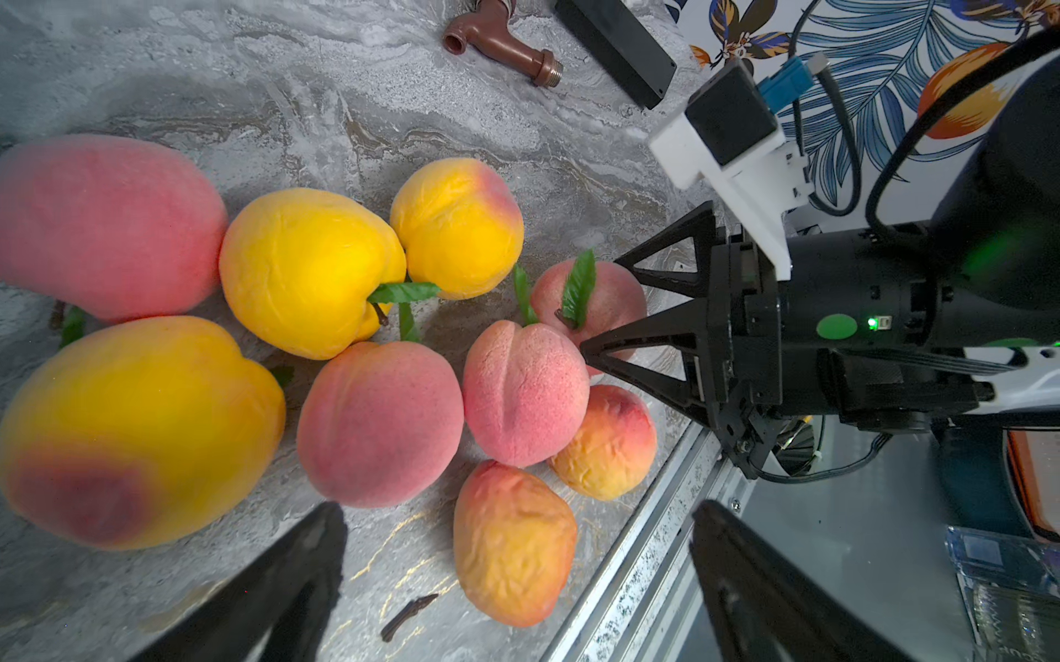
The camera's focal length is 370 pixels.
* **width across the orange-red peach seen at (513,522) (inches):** 2.5
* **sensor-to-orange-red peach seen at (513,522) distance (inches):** 7.4
